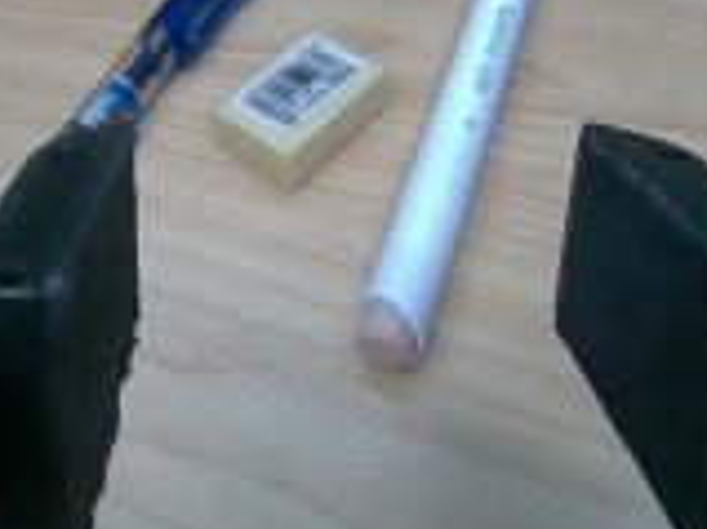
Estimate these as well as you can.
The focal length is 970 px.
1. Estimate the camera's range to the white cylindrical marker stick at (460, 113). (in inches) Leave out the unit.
7.7
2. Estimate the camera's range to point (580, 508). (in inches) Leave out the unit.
6.3
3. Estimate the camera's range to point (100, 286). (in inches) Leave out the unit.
3.3
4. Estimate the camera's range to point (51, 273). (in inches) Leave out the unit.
2.8
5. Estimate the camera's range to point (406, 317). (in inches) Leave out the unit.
6.7
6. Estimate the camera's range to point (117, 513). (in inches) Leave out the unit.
6.3
